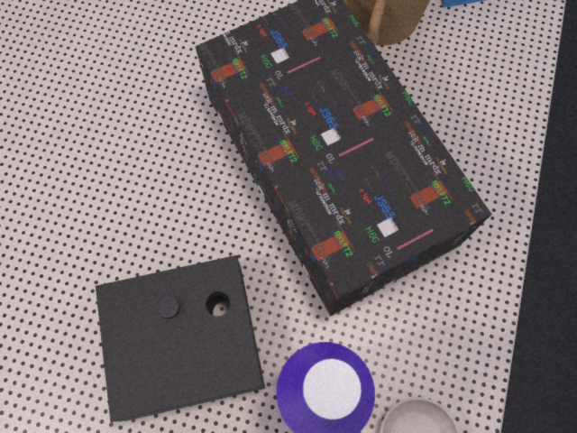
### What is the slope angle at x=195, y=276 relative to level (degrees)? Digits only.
0

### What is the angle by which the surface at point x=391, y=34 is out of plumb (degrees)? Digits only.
7

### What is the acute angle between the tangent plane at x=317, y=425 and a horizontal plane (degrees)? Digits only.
66

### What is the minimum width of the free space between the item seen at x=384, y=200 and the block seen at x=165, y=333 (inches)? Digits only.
2.0

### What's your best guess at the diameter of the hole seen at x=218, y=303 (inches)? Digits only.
0.8

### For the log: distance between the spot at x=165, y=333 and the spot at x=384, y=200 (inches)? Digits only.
8.1

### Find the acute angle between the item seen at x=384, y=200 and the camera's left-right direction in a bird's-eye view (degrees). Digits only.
62

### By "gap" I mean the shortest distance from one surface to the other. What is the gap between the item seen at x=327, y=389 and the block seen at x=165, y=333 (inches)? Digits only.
0.5

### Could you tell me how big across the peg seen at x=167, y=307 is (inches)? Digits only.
0.7

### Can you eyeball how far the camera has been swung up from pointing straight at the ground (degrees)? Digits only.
19

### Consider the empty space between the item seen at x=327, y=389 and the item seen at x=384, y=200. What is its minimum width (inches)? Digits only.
1.5

